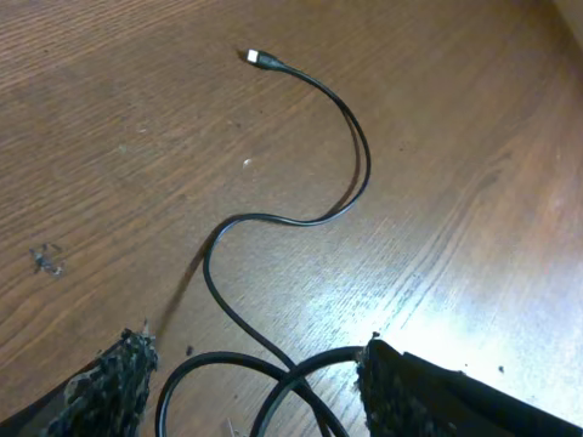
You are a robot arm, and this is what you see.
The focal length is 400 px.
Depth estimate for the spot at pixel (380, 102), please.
~0.344 meters
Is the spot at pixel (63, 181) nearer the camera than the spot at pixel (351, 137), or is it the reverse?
the spot at pixel (63, 181)
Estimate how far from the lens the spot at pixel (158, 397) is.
~0.192 meters
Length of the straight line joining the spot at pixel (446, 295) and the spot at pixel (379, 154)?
~0.127 meters
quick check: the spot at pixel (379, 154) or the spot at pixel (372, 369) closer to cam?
the spot at pixel (372, 369)
